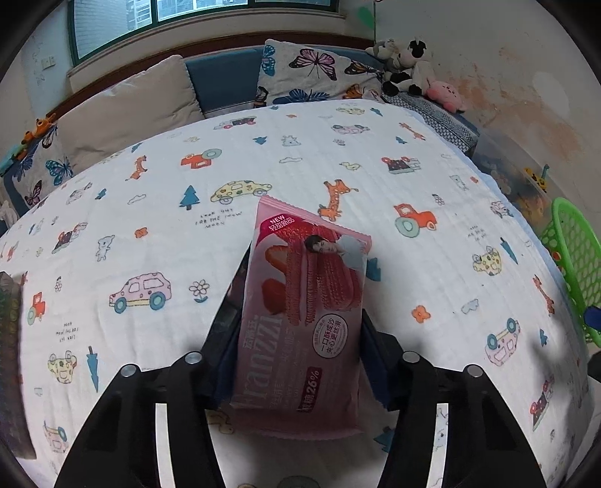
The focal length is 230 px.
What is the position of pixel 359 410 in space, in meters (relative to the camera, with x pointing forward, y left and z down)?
(0.099, -0.031, 0.081)

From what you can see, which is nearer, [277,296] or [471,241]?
[277,296]

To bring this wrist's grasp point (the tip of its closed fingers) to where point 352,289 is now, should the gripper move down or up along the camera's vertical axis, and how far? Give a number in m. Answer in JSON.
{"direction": "up", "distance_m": 0.019}

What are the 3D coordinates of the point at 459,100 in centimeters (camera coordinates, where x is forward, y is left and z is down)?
(70.3, -75.2, -73.1)

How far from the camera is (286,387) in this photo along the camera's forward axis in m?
0.083

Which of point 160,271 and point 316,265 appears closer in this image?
point 316,265

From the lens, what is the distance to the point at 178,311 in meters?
0.125

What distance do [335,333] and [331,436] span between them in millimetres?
50

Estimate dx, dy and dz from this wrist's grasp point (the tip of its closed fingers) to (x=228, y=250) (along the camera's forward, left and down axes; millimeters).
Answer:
(20, 48, -38)

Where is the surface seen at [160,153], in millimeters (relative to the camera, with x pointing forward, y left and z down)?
(224, 169, -124)

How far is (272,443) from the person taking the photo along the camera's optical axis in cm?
8.8

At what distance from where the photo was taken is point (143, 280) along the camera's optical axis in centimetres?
13.4

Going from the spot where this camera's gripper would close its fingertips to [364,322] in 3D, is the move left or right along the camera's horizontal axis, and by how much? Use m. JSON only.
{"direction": "right", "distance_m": 0.030}

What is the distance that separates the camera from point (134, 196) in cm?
18.2

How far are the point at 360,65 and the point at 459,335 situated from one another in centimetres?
117.7

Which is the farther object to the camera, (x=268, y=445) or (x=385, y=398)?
(x=268, y=445)

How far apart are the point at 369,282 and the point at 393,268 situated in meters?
0.022

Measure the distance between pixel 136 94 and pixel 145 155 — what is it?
26.35 inches

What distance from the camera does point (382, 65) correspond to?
0.863 meters

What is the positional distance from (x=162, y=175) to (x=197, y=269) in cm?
13.2

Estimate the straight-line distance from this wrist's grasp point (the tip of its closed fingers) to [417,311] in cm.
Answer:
7.5

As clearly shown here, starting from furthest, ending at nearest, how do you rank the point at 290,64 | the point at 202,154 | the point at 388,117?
the point at 290,64 > the point at 388,117 > the point at 202,154

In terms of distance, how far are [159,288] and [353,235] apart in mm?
128

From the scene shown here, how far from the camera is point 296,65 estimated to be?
70.1 centimetres

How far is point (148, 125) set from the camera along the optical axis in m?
0.609

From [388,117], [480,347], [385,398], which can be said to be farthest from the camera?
[388,117]

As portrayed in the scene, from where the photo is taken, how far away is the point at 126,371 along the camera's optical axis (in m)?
0.059
